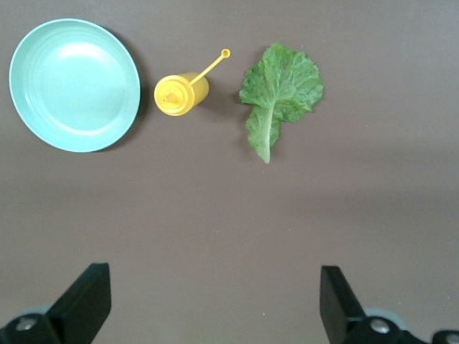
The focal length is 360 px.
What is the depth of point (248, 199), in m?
0.592
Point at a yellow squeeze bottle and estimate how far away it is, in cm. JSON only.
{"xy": [181, 93], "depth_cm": 40.4}
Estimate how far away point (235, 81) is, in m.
0.550
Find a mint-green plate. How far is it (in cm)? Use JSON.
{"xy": [74, 83], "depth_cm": 55.2}
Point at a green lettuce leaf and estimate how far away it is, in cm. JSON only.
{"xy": [277, 96], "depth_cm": 53.2}
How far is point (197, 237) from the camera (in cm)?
61.0
